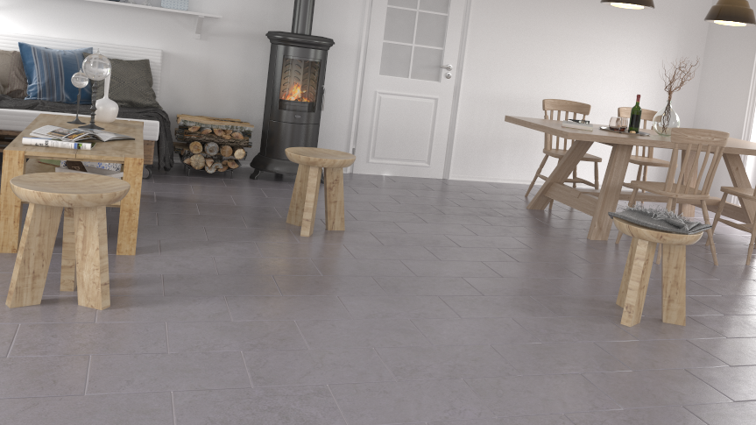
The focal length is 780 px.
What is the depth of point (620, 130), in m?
6.03
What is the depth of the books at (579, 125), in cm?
589.3
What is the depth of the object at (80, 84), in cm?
465.1
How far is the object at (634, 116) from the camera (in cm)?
603.7
